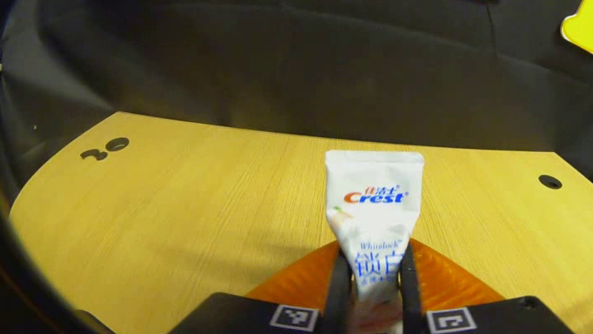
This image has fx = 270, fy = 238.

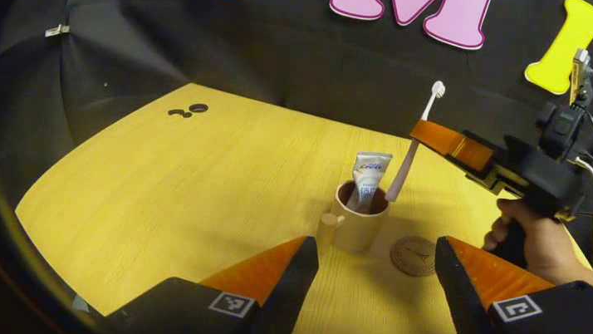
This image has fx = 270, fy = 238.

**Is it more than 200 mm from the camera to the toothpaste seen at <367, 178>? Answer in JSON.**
{"answer": true}

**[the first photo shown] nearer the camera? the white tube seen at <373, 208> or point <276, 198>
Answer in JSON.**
{"answer": "white tube seen at <373, 208>"}

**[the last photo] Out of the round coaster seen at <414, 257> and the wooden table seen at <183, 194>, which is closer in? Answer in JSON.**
{"answer": "round coaster"}

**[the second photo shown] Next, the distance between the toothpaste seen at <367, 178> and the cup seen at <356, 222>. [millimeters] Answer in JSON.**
{"answer_mm": 71}

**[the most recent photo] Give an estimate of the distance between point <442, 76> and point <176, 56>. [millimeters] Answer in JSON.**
{"answer_mm": 751}

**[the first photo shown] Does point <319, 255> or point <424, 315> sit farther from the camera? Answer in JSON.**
{"answer": "point <319, 255>"}

